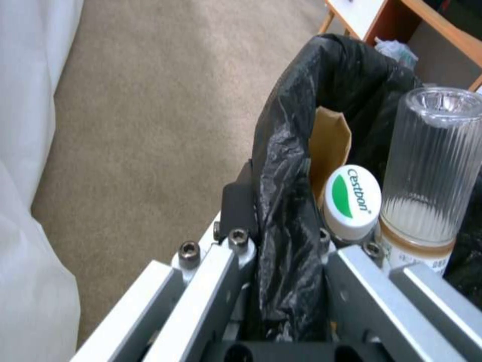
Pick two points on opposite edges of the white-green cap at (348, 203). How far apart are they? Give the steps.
Actual size ≈ 2.9 cm
Edges: (322, 203), (381, 203)
Size in the image = 381 − 322 = 59 px
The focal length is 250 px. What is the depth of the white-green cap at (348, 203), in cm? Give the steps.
Depth = focal length × actual size / size in the image = 250 × 2.9 / 59 = 12.3 cm
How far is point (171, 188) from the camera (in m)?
0.565
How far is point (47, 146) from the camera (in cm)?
45.9
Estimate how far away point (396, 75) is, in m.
0.169
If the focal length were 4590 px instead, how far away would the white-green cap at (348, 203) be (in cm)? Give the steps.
Depth = focal length × actual size / size in the image = 4590 × 2.9 / 59 = 225.6 cm
